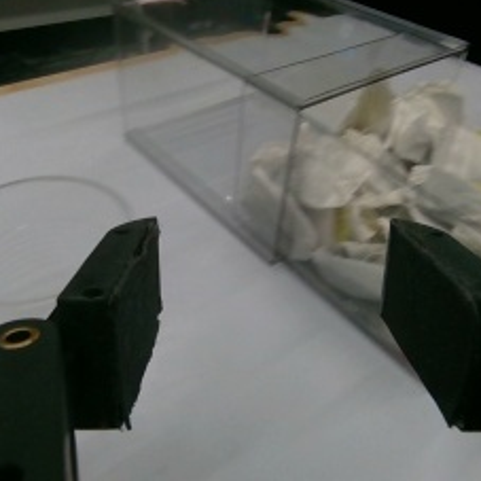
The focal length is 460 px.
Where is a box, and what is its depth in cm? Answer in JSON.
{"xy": [314, 113], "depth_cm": 23.7}
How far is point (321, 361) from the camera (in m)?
0.243
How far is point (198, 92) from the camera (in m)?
0.288
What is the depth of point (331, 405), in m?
0.225
